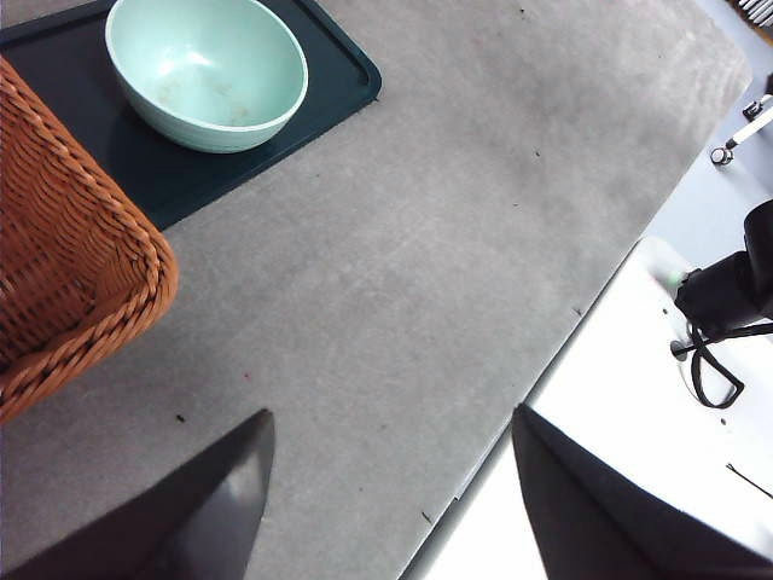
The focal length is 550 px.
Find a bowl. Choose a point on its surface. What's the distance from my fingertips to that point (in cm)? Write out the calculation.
Where the fingertips would meet: at (399, 422), depth ≈ 12.3 cm
Bowl: at (207, 71), depth ≈ 39.8 cm
Ahead = object depth - fingertip depth = 39.8 - 12.3 = 27.5 cm
Right of the fingertips ≈ -13.7 cm
Down from the fingertips ≈ -18.8 cm
Straight-line distance = √(ahead² + right² + down²) = √(27.5² + (-13.7)² + (-18.8)²) = 36.0 cm
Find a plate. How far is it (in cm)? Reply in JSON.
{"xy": [339, 67], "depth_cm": 46.3}
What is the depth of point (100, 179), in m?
0.28
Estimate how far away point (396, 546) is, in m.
0.33
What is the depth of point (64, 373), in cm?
23.9
